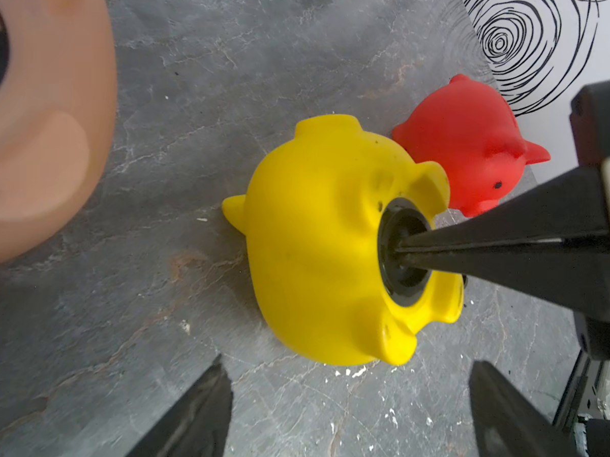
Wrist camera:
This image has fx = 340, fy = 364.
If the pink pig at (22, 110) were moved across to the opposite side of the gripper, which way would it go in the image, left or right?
Right.
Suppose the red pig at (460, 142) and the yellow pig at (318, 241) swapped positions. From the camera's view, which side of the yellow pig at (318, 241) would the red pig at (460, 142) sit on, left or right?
Left.
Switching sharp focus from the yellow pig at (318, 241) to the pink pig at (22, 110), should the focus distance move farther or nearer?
Nearer.
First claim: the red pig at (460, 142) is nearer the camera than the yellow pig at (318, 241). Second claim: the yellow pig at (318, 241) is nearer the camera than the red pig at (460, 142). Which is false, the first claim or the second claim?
The first claim.
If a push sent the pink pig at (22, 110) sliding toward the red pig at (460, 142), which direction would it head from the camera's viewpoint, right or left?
Right.
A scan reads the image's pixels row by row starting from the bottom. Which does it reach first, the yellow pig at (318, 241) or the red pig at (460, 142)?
The yellow pig.
